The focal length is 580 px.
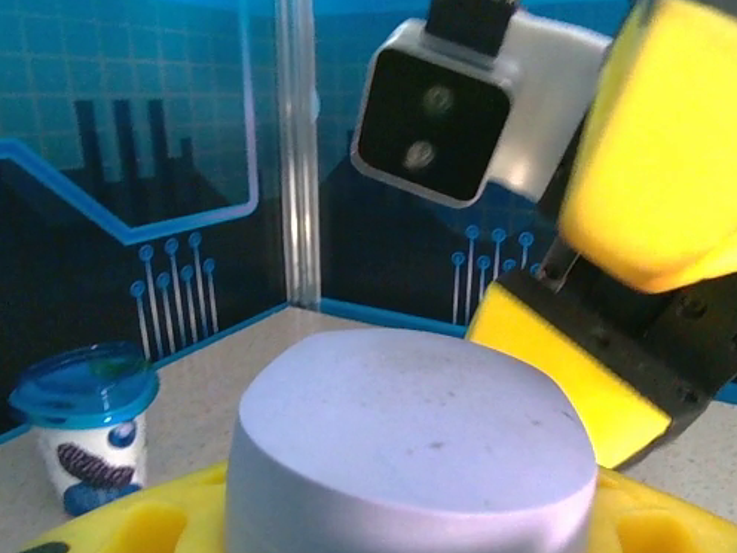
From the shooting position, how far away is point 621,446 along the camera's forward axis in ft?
0.43

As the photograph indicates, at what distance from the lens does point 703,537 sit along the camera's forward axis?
0.06m

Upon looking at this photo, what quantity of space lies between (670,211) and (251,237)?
78.9cm

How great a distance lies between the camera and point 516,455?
53 millimetres

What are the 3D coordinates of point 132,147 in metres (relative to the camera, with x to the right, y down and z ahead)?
(-0.260, -0.142, 0.650)

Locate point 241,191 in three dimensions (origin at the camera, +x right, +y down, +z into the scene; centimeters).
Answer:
(-17.3, -11.7, 80.0)

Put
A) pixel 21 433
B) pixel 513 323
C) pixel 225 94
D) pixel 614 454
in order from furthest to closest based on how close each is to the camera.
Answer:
pixel 225 94
pixel 21 433
pixel 513 323
pixel 614 454

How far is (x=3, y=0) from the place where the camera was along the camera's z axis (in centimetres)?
52.1

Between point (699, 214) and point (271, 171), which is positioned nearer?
point (699, 214)

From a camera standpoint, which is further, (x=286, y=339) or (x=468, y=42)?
(x=286, y=339)

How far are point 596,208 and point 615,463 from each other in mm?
78

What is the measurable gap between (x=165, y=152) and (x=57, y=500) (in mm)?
392

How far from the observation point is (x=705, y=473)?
47.0 cm

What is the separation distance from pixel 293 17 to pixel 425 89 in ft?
2.33

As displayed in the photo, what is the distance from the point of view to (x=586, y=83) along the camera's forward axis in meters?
0.15

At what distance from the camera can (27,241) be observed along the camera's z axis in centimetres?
56.8

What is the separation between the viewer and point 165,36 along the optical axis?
0.66m

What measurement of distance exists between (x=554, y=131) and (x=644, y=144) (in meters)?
0.09

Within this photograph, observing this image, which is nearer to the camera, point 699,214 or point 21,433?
point 699,214

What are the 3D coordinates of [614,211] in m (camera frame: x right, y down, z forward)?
(0.032, -0.008, 0.073)

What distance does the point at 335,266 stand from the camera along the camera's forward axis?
0.90 metres

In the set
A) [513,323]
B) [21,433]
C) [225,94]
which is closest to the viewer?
[513,323]

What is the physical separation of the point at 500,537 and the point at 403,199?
0.77 m
